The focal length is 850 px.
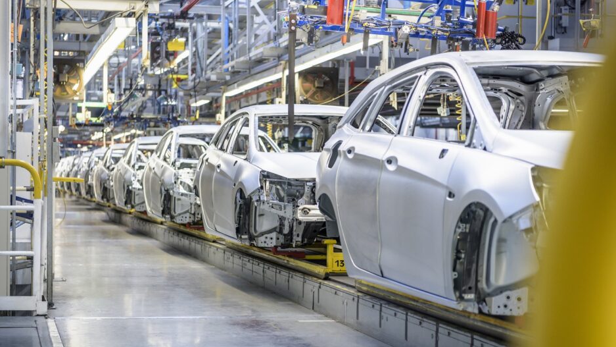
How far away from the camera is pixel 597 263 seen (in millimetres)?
1051

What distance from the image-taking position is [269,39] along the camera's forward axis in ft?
57.0

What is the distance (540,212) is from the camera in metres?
3.69

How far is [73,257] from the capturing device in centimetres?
1126

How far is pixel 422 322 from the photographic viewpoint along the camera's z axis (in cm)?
531

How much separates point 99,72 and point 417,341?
78.6 feet

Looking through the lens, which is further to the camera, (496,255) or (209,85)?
(209,85)

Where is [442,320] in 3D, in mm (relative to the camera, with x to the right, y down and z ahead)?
(826, 902, 5189)

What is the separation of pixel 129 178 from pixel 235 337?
35.3ft

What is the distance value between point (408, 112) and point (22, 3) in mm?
7014

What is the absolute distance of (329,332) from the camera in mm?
6281

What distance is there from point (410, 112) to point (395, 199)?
0.61 m

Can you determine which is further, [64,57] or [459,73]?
[64,57]

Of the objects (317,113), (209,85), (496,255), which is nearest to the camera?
(496,255)

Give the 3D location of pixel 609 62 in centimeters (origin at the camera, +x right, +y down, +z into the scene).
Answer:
(37, -14, 104)

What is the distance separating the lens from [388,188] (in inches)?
192

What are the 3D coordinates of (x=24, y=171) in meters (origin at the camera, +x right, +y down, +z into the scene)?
(-2.49, -0.02, 7.43)

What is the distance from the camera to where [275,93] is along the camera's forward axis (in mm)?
18784

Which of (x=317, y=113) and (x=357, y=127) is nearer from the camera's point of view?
(x=357, y=127)

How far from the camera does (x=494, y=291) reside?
13.4ft

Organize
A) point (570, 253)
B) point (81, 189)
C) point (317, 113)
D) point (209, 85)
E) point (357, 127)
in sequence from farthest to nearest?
point (81, 189)
point (209, 85)
point (317, 113)
point (357, 127)
point (570, 253)

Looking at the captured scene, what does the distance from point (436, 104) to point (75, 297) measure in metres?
14.0

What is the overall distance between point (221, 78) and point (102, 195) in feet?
18.2
